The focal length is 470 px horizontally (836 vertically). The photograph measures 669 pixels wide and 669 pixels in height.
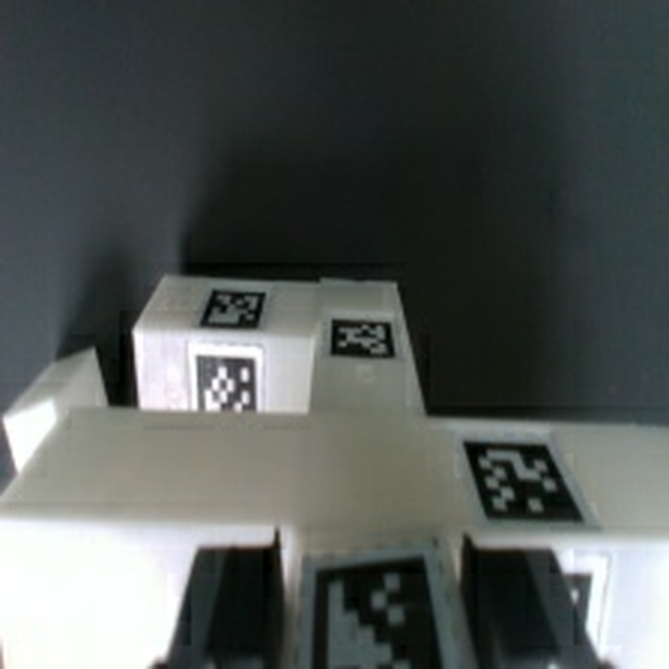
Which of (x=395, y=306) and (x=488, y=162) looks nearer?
(x=395, y=306)

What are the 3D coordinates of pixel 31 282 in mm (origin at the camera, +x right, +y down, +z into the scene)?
(-123, -11, 189)

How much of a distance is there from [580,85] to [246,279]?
129mm

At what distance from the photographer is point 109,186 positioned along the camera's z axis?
18.1cm

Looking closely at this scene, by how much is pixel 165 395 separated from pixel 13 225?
0.108 meters

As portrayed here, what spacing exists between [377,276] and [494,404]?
56 millimetres

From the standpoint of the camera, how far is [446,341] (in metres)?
0.187

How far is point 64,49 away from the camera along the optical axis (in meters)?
0.173

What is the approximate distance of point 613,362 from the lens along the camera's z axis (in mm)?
186

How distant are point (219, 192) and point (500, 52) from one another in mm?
106

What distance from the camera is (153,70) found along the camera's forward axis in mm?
173

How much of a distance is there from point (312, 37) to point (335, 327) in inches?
2.96

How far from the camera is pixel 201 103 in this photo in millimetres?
174

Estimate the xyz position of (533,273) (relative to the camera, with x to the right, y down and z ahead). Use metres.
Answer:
(0.074, -0.012, 0.181)

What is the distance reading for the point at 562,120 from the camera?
171 millimetres

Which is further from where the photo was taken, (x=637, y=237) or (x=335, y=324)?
(x=637, y=237)

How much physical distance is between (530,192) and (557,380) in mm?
45

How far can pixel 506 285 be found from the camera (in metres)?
0.182

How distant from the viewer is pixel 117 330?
0.628 feet

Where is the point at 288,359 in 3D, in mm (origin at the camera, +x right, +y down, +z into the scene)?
(-13, 4, 122)
